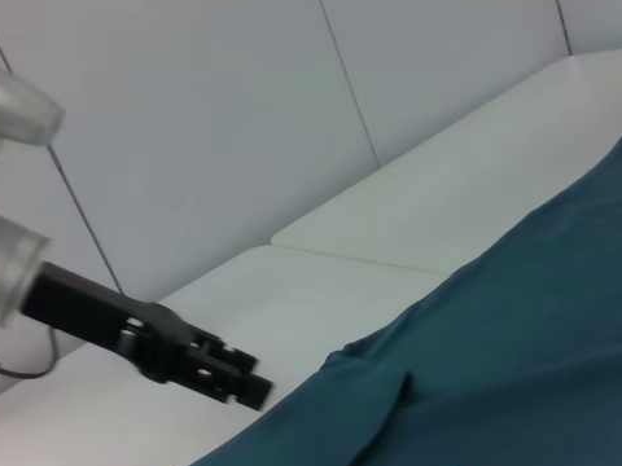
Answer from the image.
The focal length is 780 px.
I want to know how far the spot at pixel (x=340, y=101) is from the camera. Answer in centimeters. approx. 103.9 centimeters
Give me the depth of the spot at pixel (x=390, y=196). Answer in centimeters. approx. 93.8 centimeters
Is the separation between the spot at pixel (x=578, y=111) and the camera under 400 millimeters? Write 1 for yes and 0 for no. 0
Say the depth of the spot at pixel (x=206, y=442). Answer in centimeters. approx. 58.2 centimeters
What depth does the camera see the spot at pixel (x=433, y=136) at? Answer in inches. approx. 43.4 inches
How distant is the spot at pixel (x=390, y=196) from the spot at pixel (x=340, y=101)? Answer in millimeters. approx. 175 millimeters
